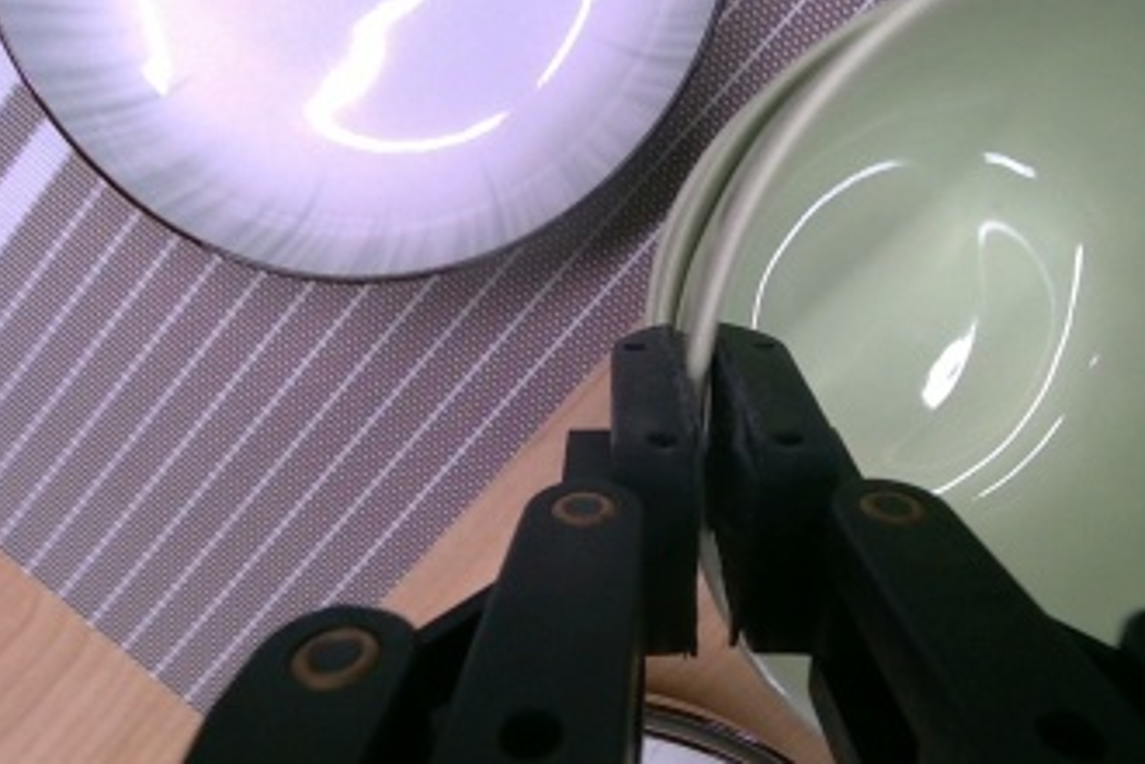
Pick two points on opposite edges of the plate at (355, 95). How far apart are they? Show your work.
True size ≈ 14.8 cm
Opposite edges: (46, 104), (664, 104)
Apparent size = 664 - 46 = 618 px
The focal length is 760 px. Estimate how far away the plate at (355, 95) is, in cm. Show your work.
Depth = focal length * true size / apparent size = 760 * 14.8 / 618 = 18.2 cm
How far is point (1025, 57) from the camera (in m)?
0.14
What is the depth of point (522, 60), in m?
0.20
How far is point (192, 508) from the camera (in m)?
0.23
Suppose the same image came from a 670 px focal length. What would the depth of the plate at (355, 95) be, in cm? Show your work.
Depth = focal length * true size / apparent size = 670 * 14.8 / 618 = 16.0 cm
